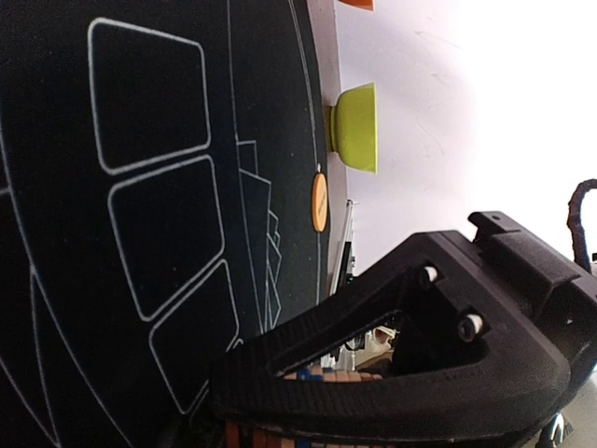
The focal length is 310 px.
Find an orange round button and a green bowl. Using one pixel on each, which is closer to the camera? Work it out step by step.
Orange round button: at (320, 184), depth ~ 25.6 cm
Green bowl: at (353, 123), depth ~ 32.0 cm
Compare the depths: 25.6 < 32.0
Closer to the camera: orange round button
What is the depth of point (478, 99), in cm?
45.2
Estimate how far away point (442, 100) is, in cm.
46.7
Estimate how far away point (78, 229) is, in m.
0.047
